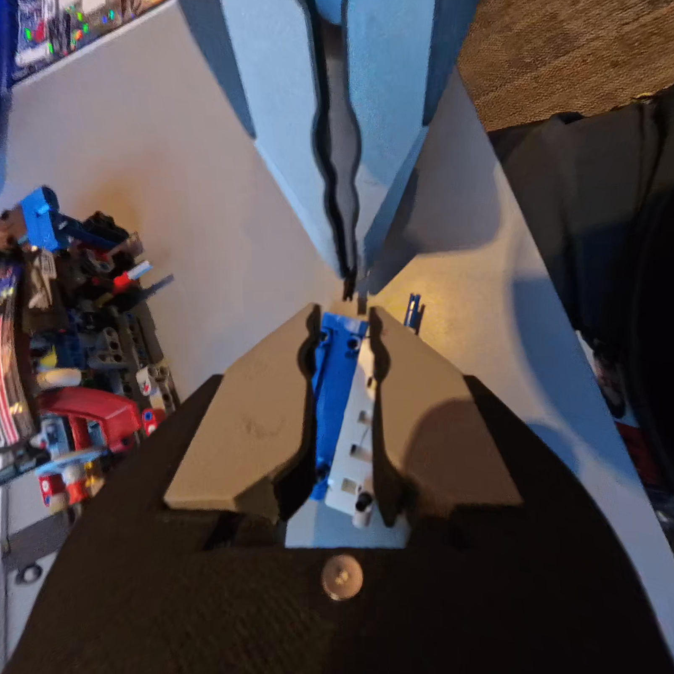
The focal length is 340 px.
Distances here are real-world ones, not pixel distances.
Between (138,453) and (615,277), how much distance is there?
0.275 meters

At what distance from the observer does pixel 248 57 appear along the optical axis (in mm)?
108

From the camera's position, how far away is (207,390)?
0.090 metres

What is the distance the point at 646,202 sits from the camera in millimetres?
206

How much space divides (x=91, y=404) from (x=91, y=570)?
141mm

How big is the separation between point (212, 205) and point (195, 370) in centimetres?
9.9

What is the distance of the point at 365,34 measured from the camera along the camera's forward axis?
10.1 centimetres

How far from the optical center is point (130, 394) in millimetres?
199

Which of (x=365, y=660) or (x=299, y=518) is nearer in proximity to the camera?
(x=365, y=660)

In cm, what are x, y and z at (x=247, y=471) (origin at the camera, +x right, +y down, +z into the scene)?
(-1.8, 2.7, 6.9)

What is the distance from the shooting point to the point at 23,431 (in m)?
0.136

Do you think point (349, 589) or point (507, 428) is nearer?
point (349, 589)

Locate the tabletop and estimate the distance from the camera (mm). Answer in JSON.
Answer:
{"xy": [222, 216], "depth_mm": 204}

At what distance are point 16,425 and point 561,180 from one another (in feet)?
1.090

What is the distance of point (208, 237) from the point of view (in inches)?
8.08

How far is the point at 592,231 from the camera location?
0.223 meters

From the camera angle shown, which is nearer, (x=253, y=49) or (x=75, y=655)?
(x=75, y=655)

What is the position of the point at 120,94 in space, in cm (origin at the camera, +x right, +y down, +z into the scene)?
(-14.9, -16.7, 24.2)
